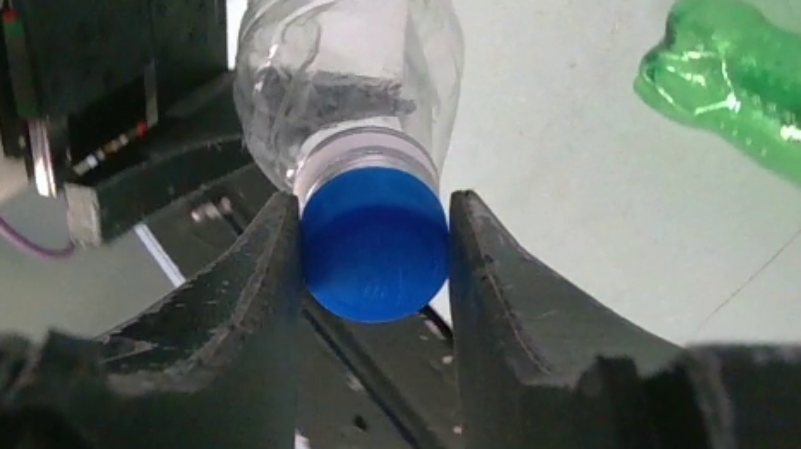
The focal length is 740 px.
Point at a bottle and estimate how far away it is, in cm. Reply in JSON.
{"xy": [741, 79], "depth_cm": 30.3}
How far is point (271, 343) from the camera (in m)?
0.09
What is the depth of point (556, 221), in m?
0.40
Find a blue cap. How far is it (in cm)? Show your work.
Location: (373, 218)
Endpoints: (375, 168), (375, 321)
Span in the image = 321 - 168 = 153 px
Physical span ~ 2.9 cm
Distance from the camera = focal length * physical span / span in the image = 740 * 2.9 / 153 = 14.0 cm
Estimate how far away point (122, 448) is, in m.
0.05
